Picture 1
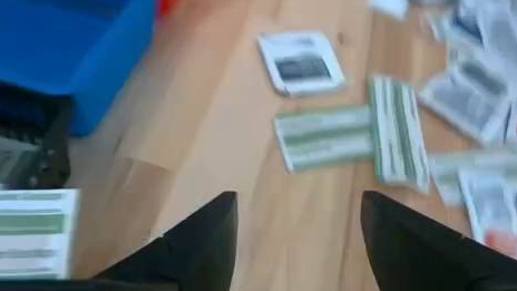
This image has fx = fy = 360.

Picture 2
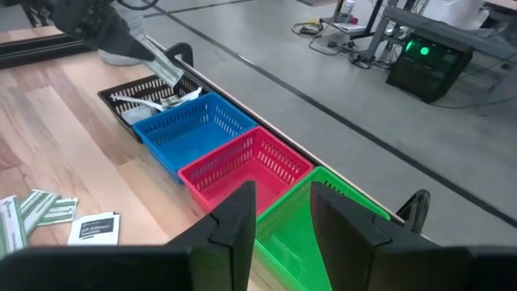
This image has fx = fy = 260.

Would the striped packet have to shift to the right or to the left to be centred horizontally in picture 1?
left

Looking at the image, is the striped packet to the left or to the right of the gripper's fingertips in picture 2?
left

